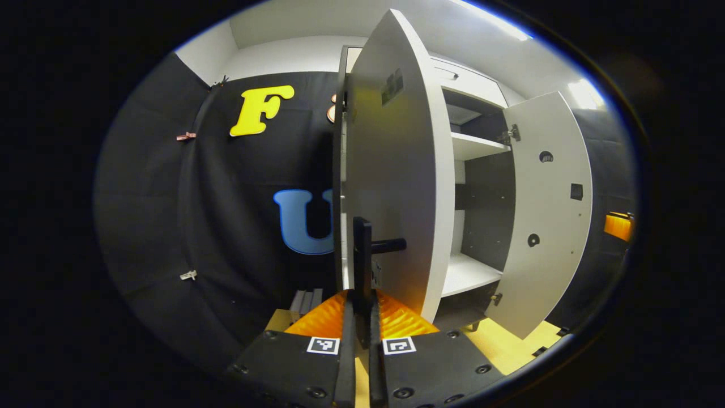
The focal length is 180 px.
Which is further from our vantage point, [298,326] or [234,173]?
[234,173]

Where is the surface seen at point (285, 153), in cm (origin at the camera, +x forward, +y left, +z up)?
(49.9, 23.1, 18.2)

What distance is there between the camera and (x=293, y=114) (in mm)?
489

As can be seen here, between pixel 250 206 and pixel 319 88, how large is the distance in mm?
505

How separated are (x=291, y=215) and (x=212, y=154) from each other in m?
0.41

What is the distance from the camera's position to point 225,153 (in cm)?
46.8

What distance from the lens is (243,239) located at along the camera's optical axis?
19.68 inches

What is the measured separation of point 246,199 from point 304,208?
20.0cm

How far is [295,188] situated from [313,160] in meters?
0.11

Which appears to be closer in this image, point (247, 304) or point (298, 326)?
point (298, 326)

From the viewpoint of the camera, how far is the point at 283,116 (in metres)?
0.48

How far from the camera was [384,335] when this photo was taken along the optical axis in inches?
2.49

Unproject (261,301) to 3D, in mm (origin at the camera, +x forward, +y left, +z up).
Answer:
(518, 374, -405)

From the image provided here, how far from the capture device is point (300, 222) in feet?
1.71

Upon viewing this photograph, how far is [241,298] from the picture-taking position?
0.51 metres

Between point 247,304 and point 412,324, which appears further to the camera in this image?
point 247,304

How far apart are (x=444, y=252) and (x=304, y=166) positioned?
50.0cm

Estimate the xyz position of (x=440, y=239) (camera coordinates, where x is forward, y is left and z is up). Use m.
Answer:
(0.086, -0.041, -0.019)

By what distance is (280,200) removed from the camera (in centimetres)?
50.8

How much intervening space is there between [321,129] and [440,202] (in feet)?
1.72

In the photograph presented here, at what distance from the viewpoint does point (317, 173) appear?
0.52 meters
